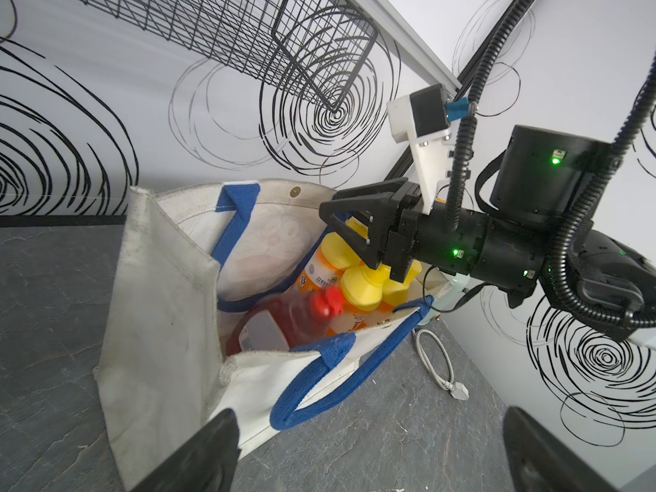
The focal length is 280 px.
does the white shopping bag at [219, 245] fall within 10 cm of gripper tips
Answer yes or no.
No.

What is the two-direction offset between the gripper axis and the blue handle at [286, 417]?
6.8 cm to the left, 12.6 cm down.

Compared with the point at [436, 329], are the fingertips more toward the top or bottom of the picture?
Bottom.

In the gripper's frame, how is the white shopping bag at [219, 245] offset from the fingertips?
14.5 cm to the left, 2.6 cm down, 18.6 cm forward.

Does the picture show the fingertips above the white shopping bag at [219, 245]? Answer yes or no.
No.

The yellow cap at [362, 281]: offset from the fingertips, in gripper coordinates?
0.8 cm to the left, 7.9 cm down, 20.8 cm forward.

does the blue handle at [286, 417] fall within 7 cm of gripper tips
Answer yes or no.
No.

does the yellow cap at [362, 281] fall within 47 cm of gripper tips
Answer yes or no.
Yes.

